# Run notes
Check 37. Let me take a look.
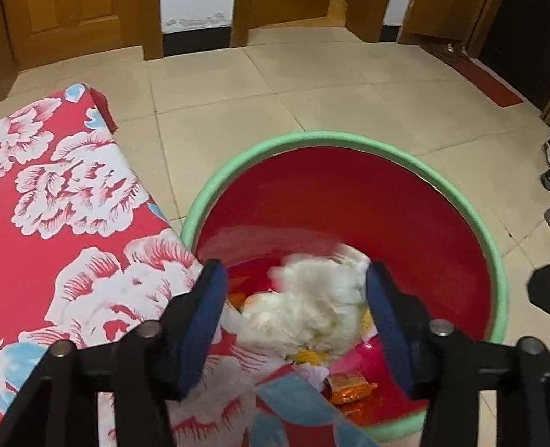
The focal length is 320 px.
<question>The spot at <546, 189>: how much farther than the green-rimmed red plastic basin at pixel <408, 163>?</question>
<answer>Around 850 millimeters, I think.</answer>
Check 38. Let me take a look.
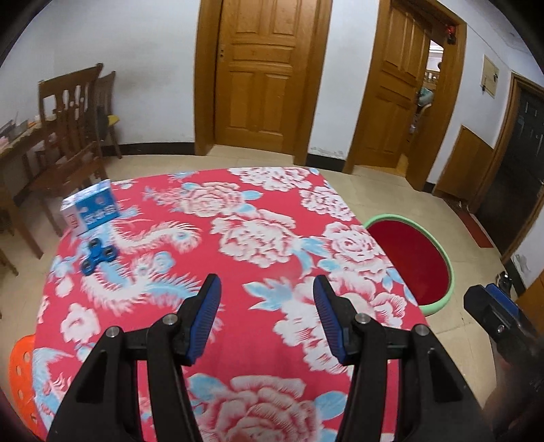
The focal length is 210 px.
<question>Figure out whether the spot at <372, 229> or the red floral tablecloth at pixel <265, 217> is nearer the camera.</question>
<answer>Looks like the red floral tablecloth at pixel <265, 217>.</answer>
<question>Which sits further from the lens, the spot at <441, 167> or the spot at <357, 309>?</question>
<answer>Looks like the spot at <441, 167>.</answer>
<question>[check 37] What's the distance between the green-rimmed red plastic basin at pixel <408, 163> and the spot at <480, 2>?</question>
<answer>That's roughly 2559 millimeters.</answer>
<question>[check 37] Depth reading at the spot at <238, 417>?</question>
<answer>It's about 128 millimeters away.</answer>
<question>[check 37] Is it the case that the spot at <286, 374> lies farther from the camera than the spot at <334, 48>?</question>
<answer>nope</answer>
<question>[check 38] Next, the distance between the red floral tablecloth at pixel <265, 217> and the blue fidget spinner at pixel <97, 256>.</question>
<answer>Straight line: 286 millimeters.</answer>
